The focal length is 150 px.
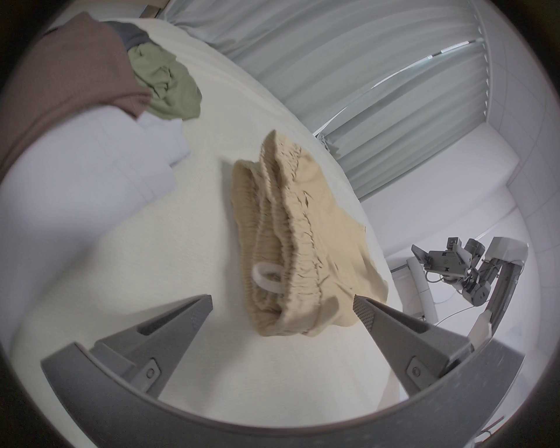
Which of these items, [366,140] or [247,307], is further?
[366,140]

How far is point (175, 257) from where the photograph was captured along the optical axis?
78mm

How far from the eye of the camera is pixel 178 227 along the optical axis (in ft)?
0.287

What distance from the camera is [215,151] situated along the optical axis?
14.6 centimetres

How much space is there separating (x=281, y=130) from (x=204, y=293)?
1.420ft

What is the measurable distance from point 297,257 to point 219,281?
5.3 centimetres

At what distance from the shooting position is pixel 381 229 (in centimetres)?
185.3

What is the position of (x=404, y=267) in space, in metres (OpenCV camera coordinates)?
(1.879, 0.647, 1.824)

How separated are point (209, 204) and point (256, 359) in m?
0.118

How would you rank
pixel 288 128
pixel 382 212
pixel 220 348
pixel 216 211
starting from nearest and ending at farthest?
pixel 220 348 < pixel 216 211 < pixel 288 128 < pixel 382 212

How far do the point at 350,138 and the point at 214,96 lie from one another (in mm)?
1409

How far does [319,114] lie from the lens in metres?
1.028

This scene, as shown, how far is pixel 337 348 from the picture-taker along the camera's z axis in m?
0.141

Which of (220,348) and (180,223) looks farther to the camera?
(180,223)

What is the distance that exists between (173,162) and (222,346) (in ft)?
0.415

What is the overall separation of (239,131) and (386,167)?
1.987m

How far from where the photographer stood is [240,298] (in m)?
0.097

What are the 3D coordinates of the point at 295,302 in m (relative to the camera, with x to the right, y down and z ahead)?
(0.009, 0.046, 0.082)

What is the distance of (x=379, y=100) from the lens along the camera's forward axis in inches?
35.47

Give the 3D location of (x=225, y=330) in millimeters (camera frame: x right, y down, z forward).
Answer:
(-33, 64, 77)

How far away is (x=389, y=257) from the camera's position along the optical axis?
6.637 ft

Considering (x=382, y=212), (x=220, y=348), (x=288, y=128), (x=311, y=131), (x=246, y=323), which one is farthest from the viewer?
(x=382, y=212)

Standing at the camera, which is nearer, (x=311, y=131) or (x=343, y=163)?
(x=311, y=131)
